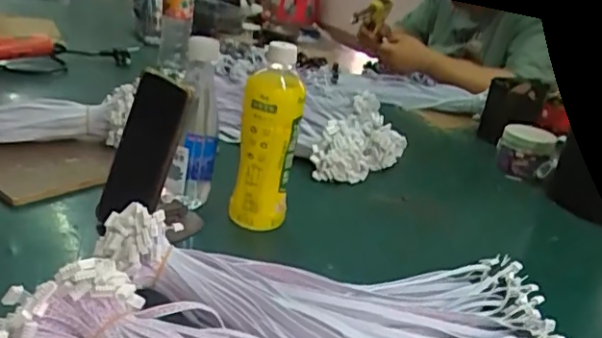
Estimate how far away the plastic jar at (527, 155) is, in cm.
89.3
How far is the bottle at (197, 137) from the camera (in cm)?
65.0
